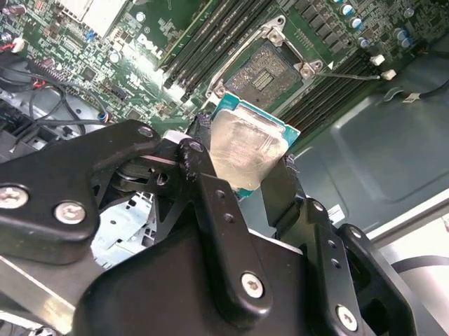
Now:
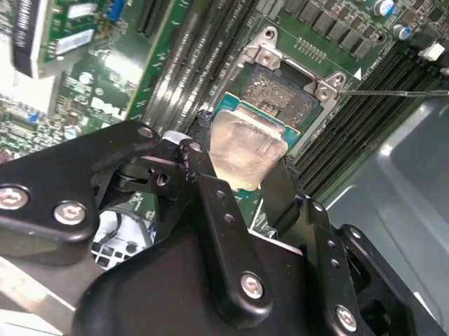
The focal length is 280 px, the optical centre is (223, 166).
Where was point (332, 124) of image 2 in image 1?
[306, 96]
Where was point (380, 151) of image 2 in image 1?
[333, 126]
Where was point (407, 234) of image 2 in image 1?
[340, 174]
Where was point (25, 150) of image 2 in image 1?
[68, 63]
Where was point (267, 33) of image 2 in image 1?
[279, 20]
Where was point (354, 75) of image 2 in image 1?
[328, 65]
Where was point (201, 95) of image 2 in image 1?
[222, 52]
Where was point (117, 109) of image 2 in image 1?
[156, 47]
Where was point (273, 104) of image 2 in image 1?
[270, 72]
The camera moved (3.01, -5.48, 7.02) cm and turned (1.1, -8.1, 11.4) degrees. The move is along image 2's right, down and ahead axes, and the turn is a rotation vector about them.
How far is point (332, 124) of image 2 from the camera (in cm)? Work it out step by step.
In image 1: (306, 96)
Lens distortion: small
Without the rotation = (306, 96) rotated by (-1.1, 8.1, -11.4) degrees = (334, 79)
Shift in y = 79 - 124 = -45 px
Pixels from centre = 79 - 166 = -87 px
Depth = (focal length * move down - pixels from centre * move ahead) / shift = (280 * (-5.48) - (-87) * 7.02) / (-45) = (-1534.4 - (-610.74)) / (-45) = -923.66 / (-45) = 20.5 cm
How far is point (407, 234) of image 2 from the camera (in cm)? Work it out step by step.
In image 1: (340, 174)
Lens distortion: small
Without the rotation = (340, 174) rotated by (-1.1, 8.1, -11.4) degrees = (389, 151)
Shift in y = 151 - 234 = -83 px
Pixels from centre = 151 - 166 = -15 px
Depth = (focal length * move down - pixels from centre * move ahead) / shift = (280 * (-5.48) - (-15) * 7.02) / (-83) = (-1534.4 - (-105.3)) / (-83) = -1429.1 / (-83) = 17.2 cm
